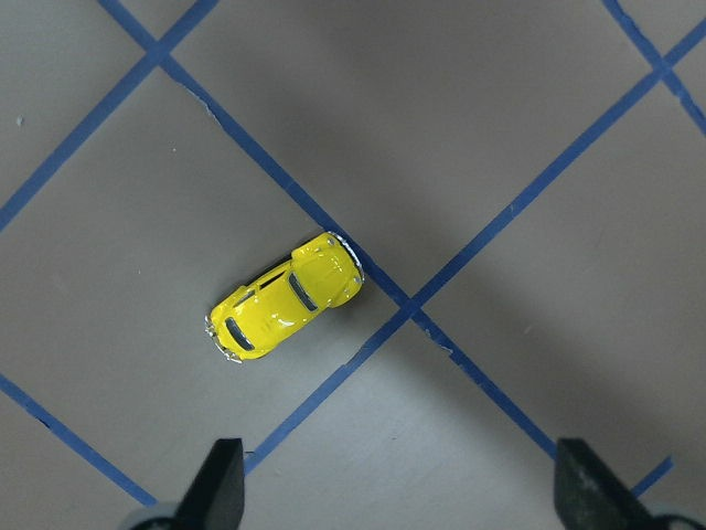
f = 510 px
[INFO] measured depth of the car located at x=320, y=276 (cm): 33.1
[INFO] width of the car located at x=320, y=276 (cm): 4.5
